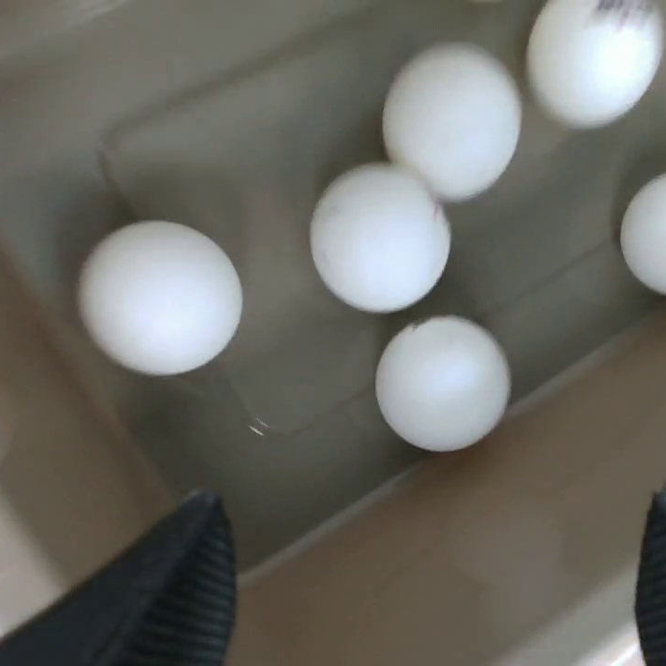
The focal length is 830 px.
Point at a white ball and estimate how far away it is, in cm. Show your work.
Position in the image: (161, 285)
Endpoints: (80, 298), (241, 298)
Span in the image = 241 − 80 = 161 px
Physical span ≈ 4.0 cm
Distance from the camera = focal length × physical span / span in the image = 830 × 4.0 / 161 = 20.6 cm
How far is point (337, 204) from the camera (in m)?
0.229
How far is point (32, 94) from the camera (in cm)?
22.6
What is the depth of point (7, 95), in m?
0.224
